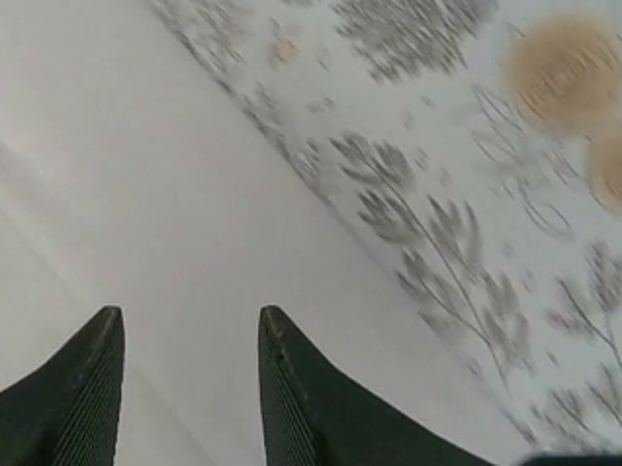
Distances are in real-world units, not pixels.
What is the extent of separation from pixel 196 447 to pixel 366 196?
4.64 inches

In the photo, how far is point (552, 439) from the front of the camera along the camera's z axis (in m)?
0.294

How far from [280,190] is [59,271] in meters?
0.095

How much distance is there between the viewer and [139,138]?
0.976ft

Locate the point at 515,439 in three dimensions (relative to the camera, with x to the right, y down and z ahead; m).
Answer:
(0.073, 0.075, 0.295)

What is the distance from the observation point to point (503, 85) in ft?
0.954

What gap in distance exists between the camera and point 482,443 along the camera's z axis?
11.63 inches

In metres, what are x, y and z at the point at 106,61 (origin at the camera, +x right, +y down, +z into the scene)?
(-0.081, -0.068, 0.297)

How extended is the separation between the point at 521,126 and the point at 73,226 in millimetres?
174

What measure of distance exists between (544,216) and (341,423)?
219mm

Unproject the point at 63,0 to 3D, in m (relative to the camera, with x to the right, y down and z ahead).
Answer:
(-0.099, -0.093, 0.297)

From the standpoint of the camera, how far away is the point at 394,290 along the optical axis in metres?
0.295

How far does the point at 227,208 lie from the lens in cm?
29.7

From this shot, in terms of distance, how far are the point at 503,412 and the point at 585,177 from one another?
0.295ft

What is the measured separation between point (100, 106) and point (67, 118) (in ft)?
0.048

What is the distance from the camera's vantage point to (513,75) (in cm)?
29.1

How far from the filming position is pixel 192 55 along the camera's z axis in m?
0.295

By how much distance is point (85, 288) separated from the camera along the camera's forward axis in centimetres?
30.0
